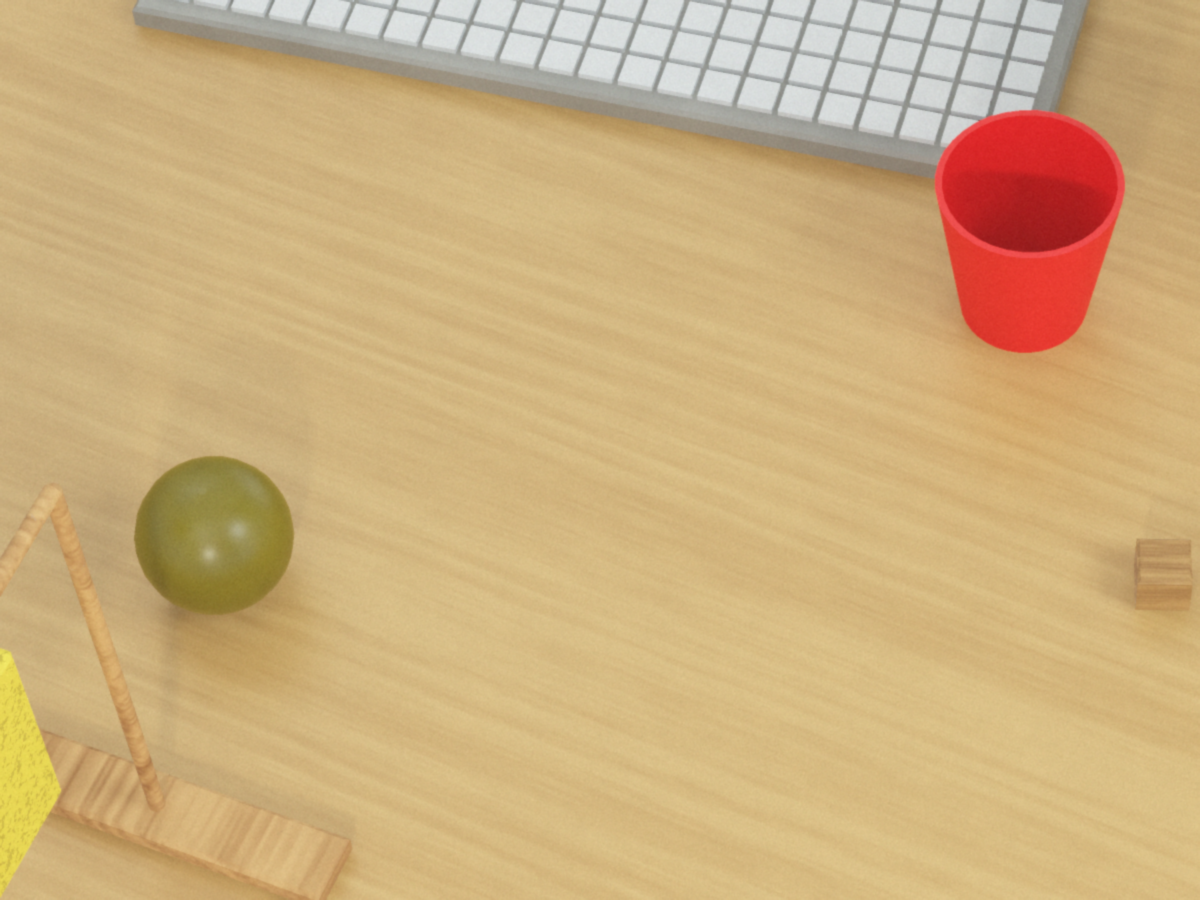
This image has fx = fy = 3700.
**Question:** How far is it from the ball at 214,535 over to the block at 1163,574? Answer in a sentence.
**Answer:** A string stretched from the ball at 214,535 to the block at 1163,574 would measure 39 cm.

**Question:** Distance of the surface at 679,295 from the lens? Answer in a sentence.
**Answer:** Judging by eye, the surface at 679,295 is 165 cm from the camera.

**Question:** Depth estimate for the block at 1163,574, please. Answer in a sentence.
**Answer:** The block at 1163,574 has a depth from the camera of 152 cm.

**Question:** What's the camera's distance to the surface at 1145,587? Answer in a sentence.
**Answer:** The range from the camera to the surface at 1145,587 is 152 cm.

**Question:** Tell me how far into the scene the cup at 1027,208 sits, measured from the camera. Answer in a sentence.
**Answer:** Looking through the camera, the cup at 1027,208 is about 163 cm away.

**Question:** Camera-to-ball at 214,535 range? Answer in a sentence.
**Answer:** The camera is separated from the ball at 214,535 by 152 cm.

